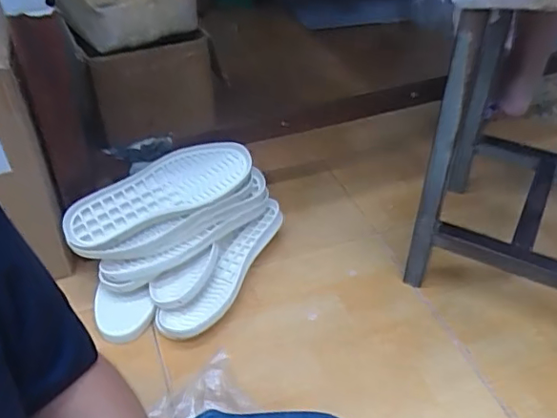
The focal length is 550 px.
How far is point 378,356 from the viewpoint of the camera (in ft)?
2.56

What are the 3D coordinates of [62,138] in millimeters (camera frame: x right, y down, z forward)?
(-304, -99, 772)

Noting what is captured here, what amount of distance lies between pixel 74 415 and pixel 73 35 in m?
0.80

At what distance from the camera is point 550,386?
741mm

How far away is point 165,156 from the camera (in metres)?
0.85

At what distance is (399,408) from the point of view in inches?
28.06

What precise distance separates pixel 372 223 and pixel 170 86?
448mm

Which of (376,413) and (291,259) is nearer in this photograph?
(376,413)

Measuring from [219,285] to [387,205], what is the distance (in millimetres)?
383

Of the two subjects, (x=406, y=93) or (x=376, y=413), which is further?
(x=406, y=93)

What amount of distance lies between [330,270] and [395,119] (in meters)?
0.49

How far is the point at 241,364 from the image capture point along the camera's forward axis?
75.6 cm

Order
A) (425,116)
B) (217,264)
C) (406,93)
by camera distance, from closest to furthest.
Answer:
(217,264)
(406,93)
(425,116)

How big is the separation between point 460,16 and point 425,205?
0.824ft

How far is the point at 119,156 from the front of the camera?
0.84 metres

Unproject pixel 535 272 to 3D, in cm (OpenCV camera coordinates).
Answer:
(35.1, 8.7, 74.9)

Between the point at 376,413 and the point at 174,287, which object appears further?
the point at 174,287

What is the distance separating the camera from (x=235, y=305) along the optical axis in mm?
836

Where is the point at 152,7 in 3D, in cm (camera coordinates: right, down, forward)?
(-21.6, -34.5, 93.7)

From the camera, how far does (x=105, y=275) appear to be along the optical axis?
0.82 m

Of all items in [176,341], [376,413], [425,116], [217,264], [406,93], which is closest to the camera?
[376,413]

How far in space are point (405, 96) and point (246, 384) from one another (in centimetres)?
56.4

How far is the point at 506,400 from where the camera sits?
2.402ft
